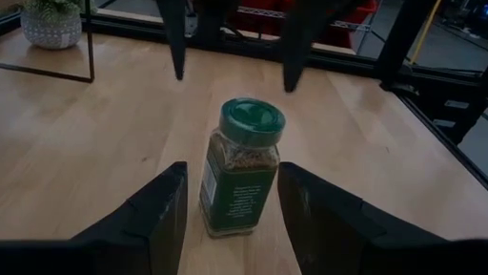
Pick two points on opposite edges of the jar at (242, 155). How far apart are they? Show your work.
Real span ≈ 10.6 cm
Endpoints: (229, 234), (253, 98)
Span in the image = sqrt((253 - 229)^2 + (234 - 98)^2) = 138 px
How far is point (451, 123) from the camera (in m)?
0.646
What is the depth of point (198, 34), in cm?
60.4
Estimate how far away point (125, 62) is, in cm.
50.6
